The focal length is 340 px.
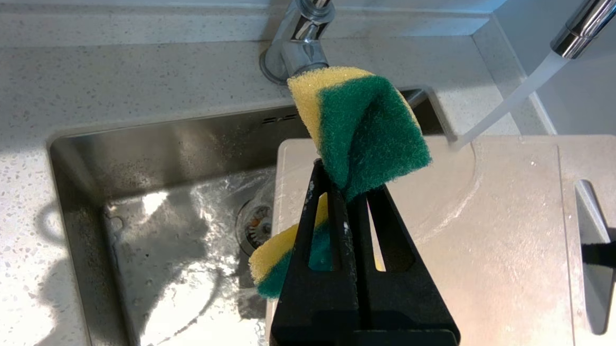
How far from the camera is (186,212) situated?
0.560 meters

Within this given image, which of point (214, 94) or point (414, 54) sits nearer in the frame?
point (214, 94)

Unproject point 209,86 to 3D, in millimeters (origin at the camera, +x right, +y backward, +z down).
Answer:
(-119, -419, -104)

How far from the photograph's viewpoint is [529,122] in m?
0.620

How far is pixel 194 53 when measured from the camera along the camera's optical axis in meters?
0.426

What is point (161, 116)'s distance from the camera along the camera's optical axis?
384mm

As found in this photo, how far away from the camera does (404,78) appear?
58.0 centimetres

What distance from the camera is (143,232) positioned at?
52.3 centimetres

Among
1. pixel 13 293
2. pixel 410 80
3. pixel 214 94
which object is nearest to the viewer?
pixel 13 293

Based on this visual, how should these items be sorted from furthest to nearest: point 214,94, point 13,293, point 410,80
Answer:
point 410,80
point 214,94
point 13,293

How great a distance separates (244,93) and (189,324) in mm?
339

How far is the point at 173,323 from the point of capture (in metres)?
0.491

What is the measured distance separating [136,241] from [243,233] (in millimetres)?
162

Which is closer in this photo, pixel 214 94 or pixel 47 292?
pixel 47 292

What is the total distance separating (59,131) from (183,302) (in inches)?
11.59

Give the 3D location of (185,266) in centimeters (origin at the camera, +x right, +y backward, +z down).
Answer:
(-19.0, -52.9, 14.3)

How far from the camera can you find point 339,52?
0.537 metres

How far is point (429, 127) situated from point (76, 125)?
1.625 feet

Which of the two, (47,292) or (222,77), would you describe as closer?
(47,292)

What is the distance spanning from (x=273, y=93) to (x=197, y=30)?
0.116m

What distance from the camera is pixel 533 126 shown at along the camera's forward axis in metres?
0.624

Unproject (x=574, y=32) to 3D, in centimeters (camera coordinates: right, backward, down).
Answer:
(20.7, -26.6, -10.9)

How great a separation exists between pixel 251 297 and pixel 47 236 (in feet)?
1.042
